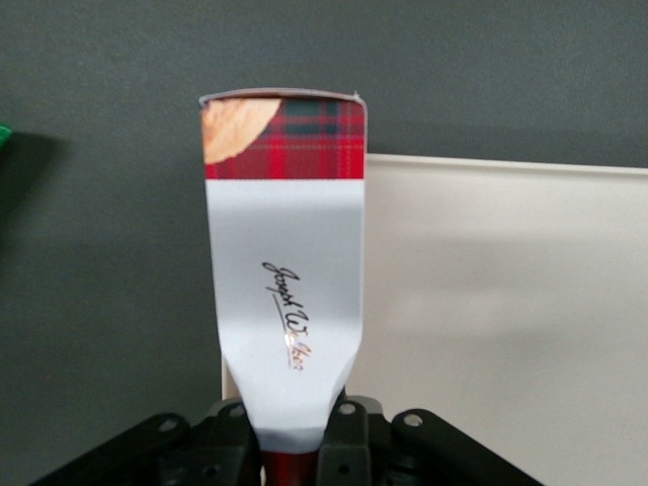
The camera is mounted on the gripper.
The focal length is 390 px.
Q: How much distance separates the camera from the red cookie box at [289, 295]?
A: 10.4 centimeters
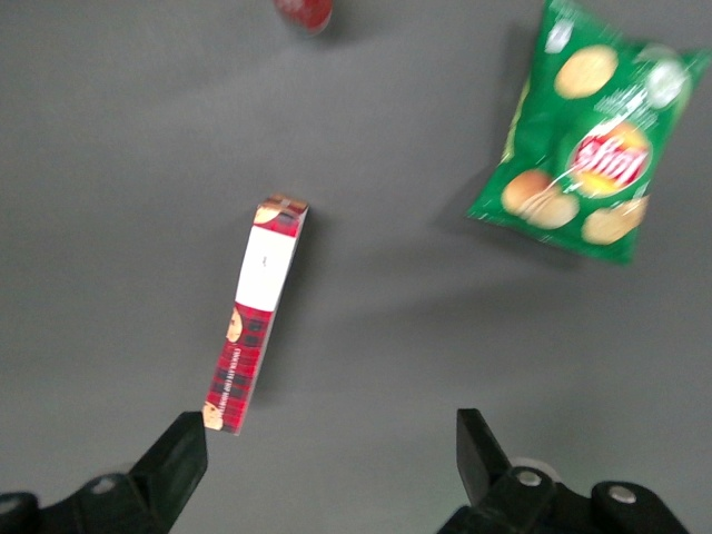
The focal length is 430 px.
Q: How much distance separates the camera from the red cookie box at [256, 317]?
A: 38.5 centimeters
